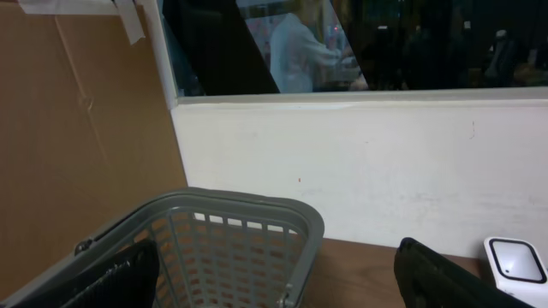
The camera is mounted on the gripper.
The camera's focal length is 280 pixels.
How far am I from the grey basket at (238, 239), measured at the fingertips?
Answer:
0.362 meters.
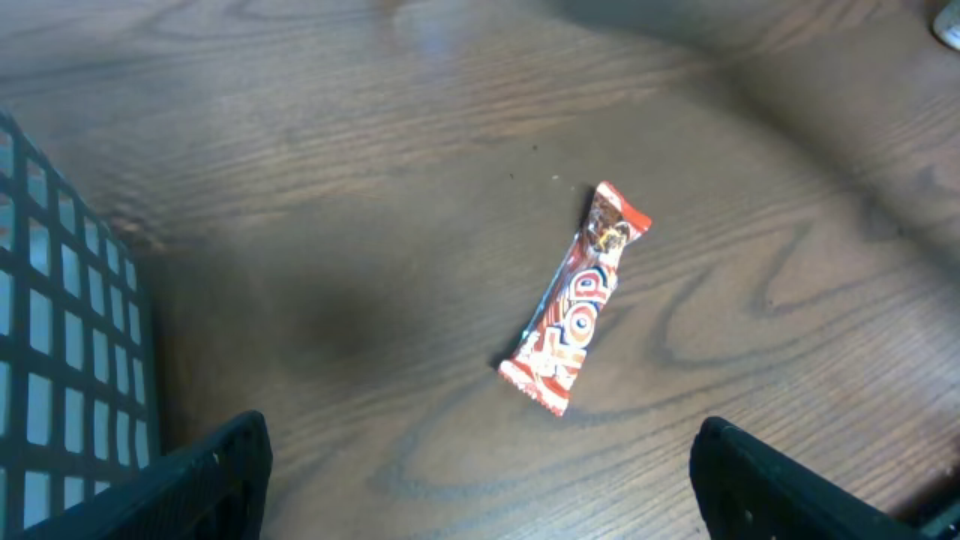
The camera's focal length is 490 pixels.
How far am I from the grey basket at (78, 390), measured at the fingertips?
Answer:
0.207 meters.
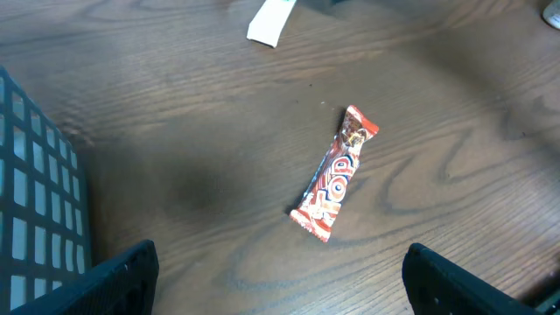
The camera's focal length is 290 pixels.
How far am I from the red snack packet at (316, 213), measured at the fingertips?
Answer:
0.251 meters.
